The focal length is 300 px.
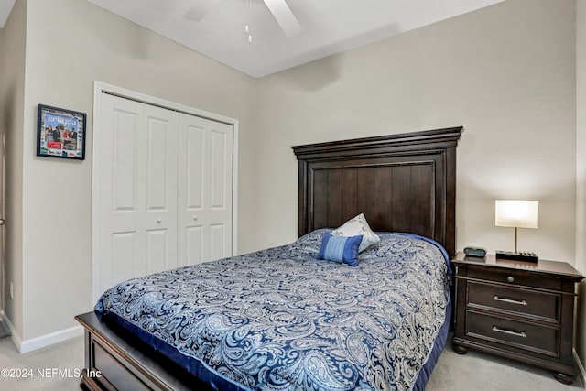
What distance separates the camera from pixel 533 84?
2.37m

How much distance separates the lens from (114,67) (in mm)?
2701

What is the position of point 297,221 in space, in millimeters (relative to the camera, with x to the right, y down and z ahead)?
(51, 316, 3680)

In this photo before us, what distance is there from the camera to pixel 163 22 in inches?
112

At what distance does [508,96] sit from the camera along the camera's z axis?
97.0 inches

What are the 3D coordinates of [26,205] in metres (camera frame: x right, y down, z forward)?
(-1.98, 0.07, 2.21)

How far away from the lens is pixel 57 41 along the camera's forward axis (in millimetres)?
2373

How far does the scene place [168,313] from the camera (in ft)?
4.47

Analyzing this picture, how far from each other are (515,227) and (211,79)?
11.1 ft

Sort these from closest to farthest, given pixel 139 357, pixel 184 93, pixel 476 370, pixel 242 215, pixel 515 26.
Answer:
pixel 139 357
pixel 476 370
pixel 515 26
pixel 184 93
pixel 242 215

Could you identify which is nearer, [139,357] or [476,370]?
[139,357]

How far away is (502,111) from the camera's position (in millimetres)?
2482

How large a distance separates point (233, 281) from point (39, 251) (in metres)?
1.67

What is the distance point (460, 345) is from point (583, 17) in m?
2.48

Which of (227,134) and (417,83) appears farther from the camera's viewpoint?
(227,134)

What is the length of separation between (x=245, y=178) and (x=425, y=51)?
2.48 m

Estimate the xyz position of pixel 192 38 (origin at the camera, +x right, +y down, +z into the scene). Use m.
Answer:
(-1.05, -1.64, 3.13)

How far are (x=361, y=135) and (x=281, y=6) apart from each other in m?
1.58

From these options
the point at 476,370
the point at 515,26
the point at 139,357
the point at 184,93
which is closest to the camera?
the point at 139,357

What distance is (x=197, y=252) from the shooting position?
3422 millimetres

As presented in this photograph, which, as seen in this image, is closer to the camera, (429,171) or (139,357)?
(139,357)

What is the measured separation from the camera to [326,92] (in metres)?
3.49

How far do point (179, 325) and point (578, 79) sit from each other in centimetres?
306
